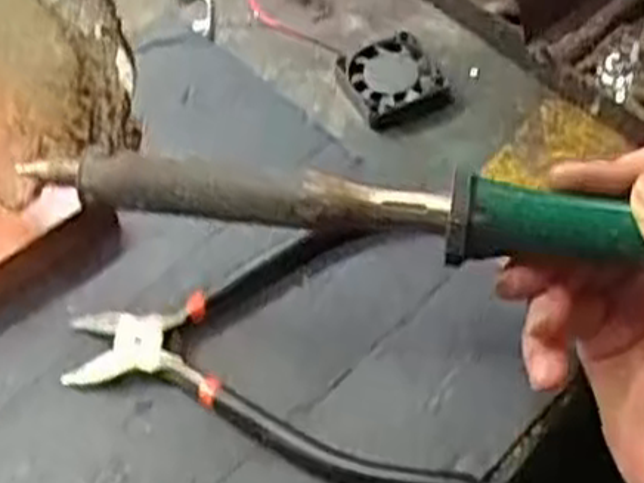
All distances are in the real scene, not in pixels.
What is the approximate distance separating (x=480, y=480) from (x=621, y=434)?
2.11 inches

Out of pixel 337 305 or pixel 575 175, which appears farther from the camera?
pixel 337 305

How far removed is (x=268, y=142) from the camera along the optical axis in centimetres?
47.7

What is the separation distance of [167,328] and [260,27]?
0.548ft

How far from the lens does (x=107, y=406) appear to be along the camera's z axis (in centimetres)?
40.3

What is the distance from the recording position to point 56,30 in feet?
1.175

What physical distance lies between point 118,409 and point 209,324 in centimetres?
4.5

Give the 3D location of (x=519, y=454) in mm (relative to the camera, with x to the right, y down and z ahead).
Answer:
(70, 76, 380)

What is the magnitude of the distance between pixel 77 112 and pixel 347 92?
0.136 metres

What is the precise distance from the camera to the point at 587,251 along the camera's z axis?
344 millimetres

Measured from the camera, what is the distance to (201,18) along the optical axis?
510 millimetres

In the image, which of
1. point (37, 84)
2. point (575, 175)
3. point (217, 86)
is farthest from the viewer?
point (217, 86)

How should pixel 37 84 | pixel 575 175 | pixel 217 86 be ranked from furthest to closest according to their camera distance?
1. pixel 217 86
2. pixel 37 84
3. pixel 575 175

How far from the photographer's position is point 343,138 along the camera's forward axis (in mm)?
473

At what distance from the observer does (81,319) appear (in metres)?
0.417

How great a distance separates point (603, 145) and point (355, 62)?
0.116 meters

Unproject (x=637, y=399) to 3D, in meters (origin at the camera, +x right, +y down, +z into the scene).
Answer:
(0.112, 0.056, 0.375)

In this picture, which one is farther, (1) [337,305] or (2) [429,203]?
(1) [337,305]

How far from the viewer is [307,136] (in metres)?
0.476

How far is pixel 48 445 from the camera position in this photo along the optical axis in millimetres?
392

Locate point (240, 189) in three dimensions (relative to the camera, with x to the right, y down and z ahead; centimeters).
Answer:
(-2.6, -1.6, 34.7)

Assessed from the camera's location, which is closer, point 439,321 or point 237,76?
point 439,321

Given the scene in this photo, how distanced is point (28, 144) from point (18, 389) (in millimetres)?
90
